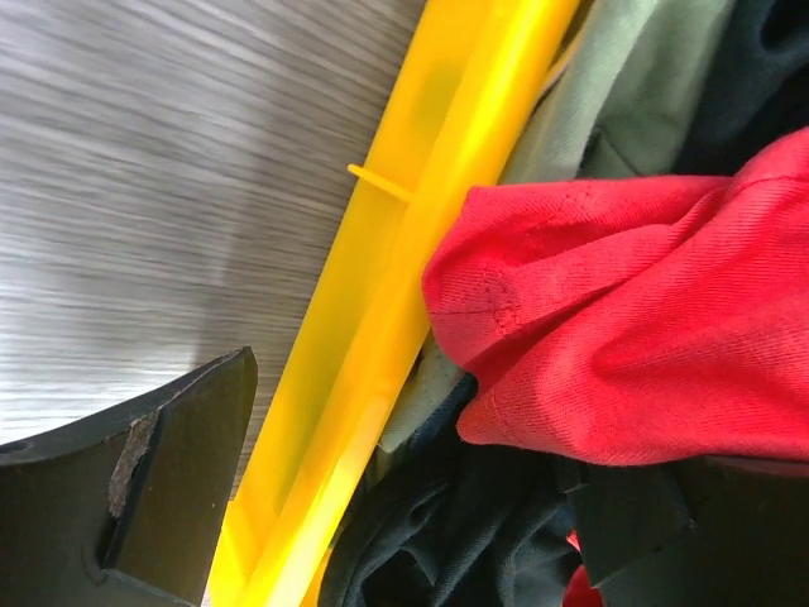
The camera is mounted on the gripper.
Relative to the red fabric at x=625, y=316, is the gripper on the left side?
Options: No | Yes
Yes

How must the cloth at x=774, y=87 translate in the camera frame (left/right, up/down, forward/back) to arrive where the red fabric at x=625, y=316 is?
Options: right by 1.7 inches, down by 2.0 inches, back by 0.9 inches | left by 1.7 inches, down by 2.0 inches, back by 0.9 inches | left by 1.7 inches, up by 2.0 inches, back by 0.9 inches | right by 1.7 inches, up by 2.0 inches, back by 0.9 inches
left by 1.7 inches, down by 2.0 inches, back by 0.9 inches

